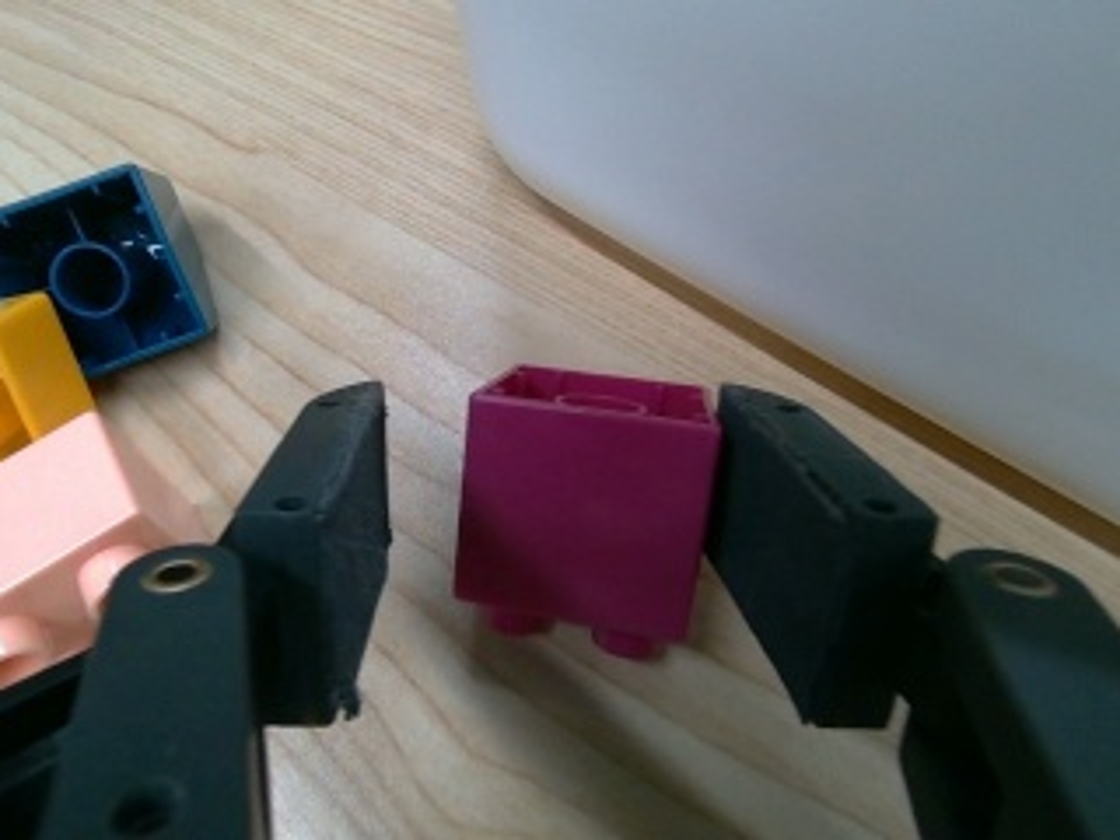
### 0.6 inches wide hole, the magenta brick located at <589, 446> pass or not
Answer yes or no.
No.

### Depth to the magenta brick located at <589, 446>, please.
8.4 centimeters.

